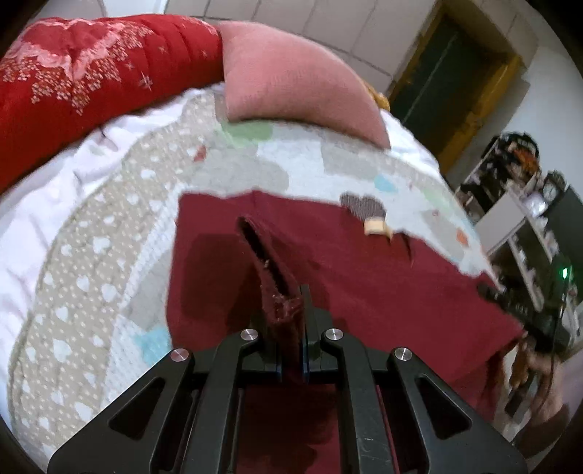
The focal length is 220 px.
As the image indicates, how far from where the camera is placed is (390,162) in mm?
464

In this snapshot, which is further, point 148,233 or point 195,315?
point 148,233

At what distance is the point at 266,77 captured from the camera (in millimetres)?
288

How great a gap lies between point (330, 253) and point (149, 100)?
15.38 inches

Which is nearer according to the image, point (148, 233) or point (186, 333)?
point (186, 333)

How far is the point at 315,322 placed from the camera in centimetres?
8.4

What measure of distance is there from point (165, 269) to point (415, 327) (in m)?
0.231

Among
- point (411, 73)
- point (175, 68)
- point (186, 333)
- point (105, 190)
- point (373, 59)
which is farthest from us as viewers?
point (411, 73)

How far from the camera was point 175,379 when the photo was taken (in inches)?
2.10

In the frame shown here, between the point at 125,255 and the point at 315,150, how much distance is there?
0.310 meters

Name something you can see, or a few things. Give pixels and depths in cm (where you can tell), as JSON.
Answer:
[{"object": "dark red shirt", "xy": [383, 287], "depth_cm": 19.9}, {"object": "tan label", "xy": [375, 227], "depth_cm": 25.9}, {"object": "patchwork quilt", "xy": [109, 233], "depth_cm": 15.1}, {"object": "pink cushion", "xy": [291, 84], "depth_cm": 30.4}, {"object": "red pillow", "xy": [84, 80]}]

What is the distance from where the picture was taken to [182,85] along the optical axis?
340mm

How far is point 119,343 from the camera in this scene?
0.358ft

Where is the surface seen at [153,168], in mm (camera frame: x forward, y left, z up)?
(211, 151, 78)

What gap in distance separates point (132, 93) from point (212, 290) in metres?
0.349

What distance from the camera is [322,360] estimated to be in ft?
0.231

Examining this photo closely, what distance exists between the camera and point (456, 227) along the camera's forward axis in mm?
384

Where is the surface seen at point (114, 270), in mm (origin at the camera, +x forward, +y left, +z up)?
(137, 138, -26)
